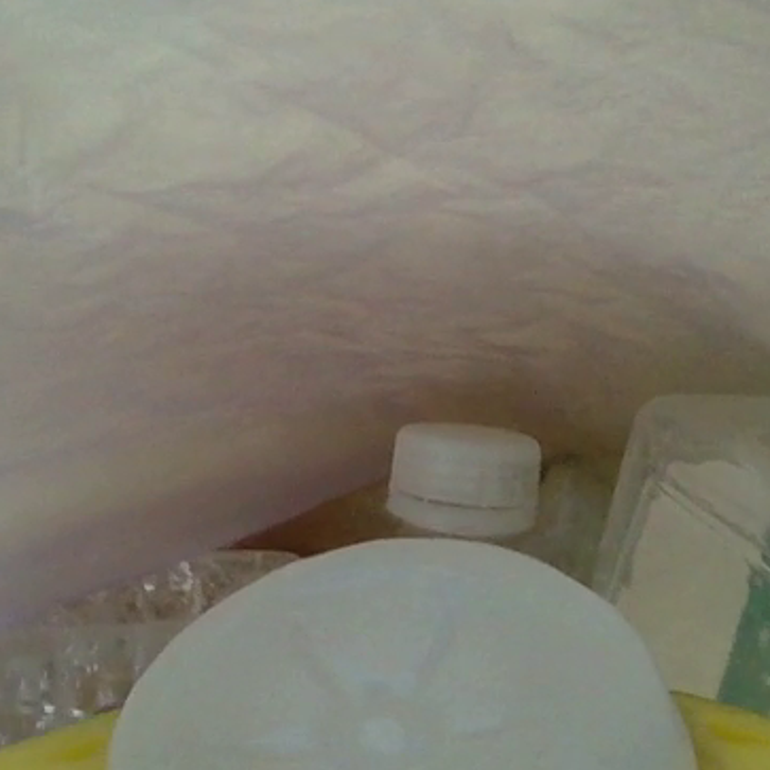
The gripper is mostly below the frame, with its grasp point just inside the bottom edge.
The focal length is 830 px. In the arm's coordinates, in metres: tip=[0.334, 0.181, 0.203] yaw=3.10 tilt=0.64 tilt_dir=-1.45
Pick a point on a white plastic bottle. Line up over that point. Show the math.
White plastic bottle: at (401, 732)
Going straight down, the gripper lands at: (405, 738)
Error right in the image ≈ 0.003 m
Error up in the image ≈ 0.004 m
Image right, in the arm's axes = (cos(yaw), sin(yaw)) = (cos(3.10), sin(3.10)) = (-0.999, 0.042)
Image up, in the arm's axes = (-sin(yaw), cos(yaw)) = (-0.042, -0.999)
Move = error right × image right + error up × image up = 0.003 × (-0.999, 0.042) + 0.004 × (-0.042, -0.999) = (-0.003, -0.004) m
Target = tip + move = (0.334, 0.181) + (-0.003, -0.004) = (0.331, 0.177) m
Distance to move = √((-0.003)² + (-0.004)²) = 0.005 m
Lined up already (within 0.02 m)? 0.005 < 0.02, so yes
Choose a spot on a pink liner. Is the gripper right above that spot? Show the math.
Pink liner: at (236, 221)
Going straight down, the gripper lands at: (405, 738)
Error right in the image ≈ -0.014 m
Error up in the image ≈ 0.054 m
Image right, in the arm's axes = (cos(yaw), sin(yaw)) = (cos(3.10), sin(3.10)) = (-0.999, 0.042)
Image up, in the arm's axes = (-sin(yaw), cos(yaw)) = (-0.042, -0.999)
Move = error right × image right + error up × image up = -0.014 × (-0.999, 0.042) + 0.054 × (-0.042, -0.999) = (0.012, -0.055) m
Target = tip + move = (0.334, 0.181) + (0.012, -0.055) = (0.346, 0.126) m
Distance to move = √(0.012² + (-0.055)²) = 0.056 m
Lined up (within 0.02 m)? 0.056 ≥ 0.02, so no
